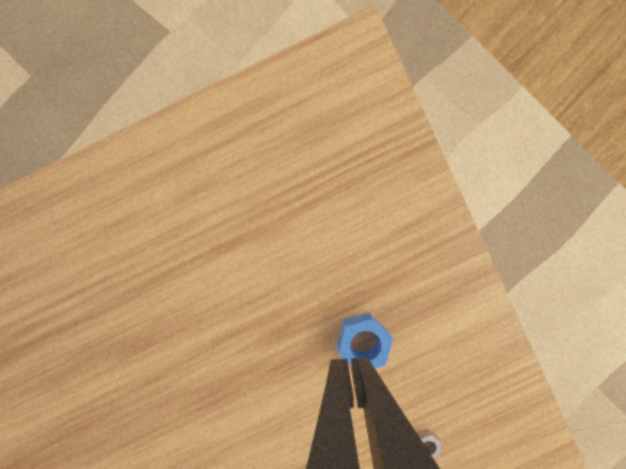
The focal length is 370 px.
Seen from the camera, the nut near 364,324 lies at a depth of 19 cm.
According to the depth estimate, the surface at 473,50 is 20 cm from the camera.
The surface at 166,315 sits 21 cm from the camera.
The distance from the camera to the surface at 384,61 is 20 cm.
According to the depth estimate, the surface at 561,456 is 21 cm from the camera.
